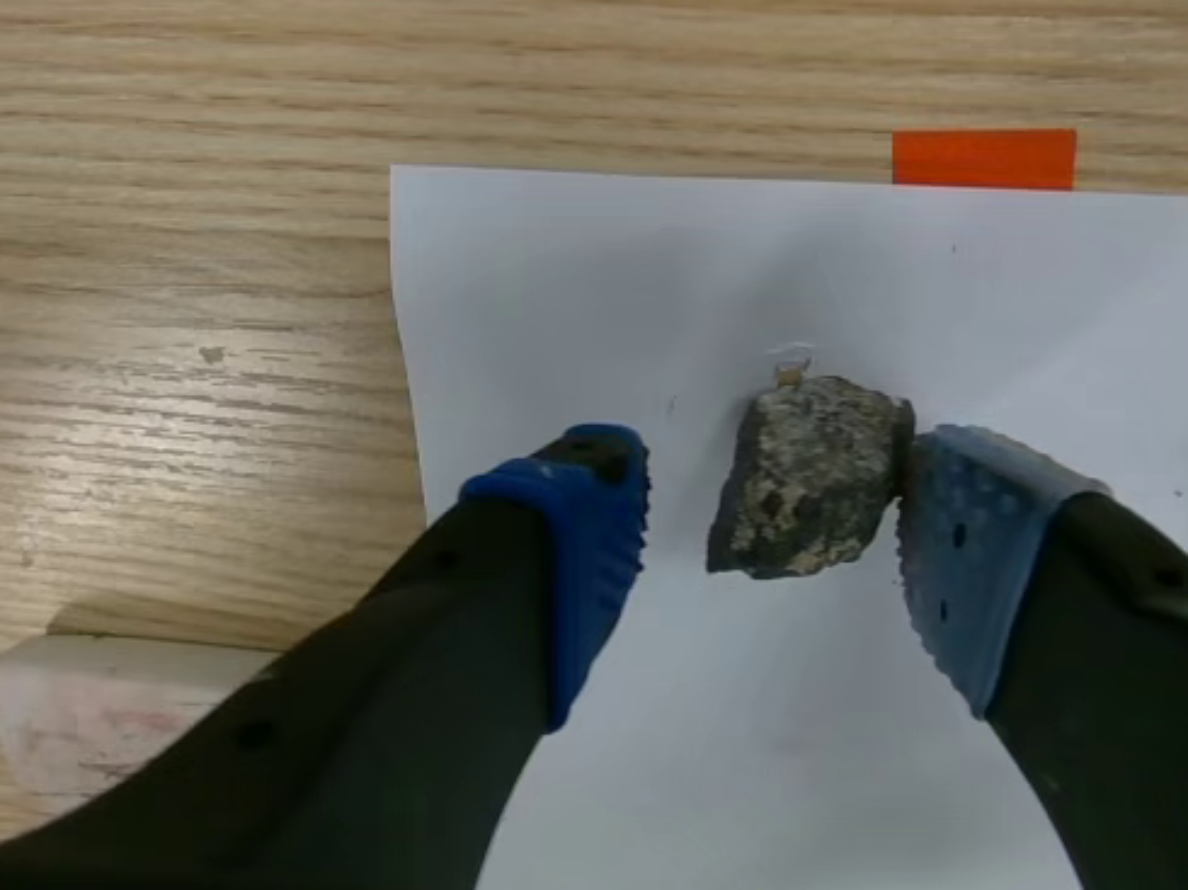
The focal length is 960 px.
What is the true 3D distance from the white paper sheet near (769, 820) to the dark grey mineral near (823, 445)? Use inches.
3.0in
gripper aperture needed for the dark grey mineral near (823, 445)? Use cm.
2.0cm
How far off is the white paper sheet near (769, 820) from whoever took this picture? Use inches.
6.2in
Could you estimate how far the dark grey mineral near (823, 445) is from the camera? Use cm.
11.6cm
